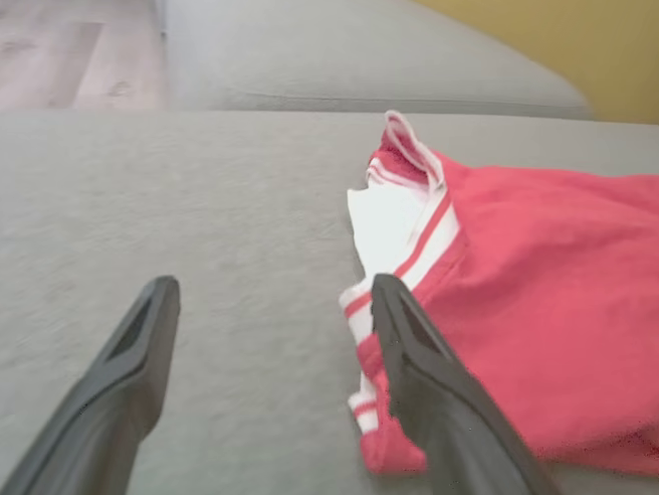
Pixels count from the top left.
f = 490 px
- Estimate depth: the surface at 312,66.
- 0.60 m.
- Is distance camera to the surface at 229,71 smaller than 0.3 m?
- Nope.
